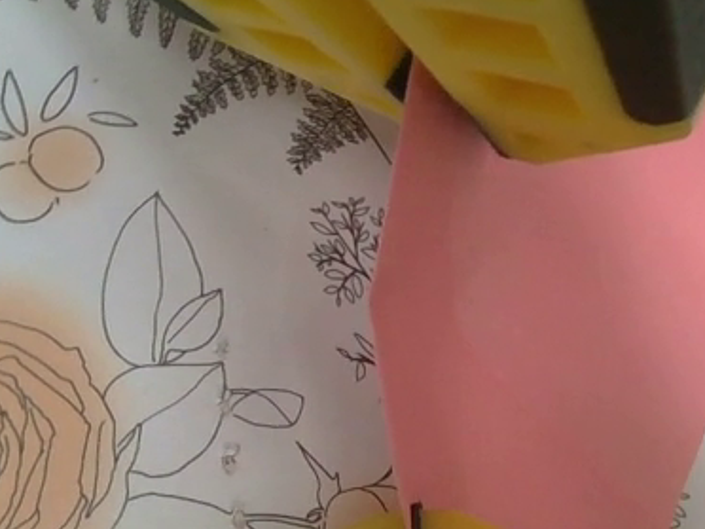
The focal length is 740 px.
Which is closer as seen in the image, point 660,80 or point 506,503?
point 660,80

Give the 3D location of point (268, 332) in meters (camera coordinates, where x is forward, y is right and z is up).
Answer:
(0.111, -0.012, -0.010)

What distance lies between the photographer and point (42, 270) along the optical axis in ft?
0.348

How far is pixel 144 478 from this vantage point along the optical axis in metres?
0.100

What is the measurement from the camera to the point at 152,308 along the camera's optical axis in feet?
0.354

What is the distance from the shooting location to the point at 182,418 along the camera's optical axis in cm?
10.4

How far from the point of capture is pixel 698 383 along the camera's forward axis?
124mm

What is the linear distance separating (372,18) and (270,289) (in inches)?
1.95

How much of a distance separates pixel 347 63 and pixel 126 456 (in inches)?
2.33

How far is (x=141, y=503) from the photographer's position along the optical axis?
0.099 meters

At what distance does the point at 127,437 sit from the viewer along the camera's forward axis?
0.101 m

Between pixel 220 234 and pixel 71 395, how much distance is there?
0.102ft

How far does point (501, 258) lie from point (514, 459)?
0.099 ft

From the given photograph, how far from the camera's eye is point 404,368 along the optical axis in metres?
0.104

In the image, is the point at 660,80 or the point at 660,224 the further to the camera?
the point at 660,224

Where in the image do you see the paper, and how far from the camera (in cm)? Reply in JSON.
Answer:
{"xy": [571, 325], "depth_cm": 11.7}

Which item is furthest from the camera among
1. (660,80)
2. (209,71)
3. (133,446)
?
(209,71)

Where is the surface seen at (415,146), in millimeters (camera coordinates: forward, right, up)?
(94, 8, 15)
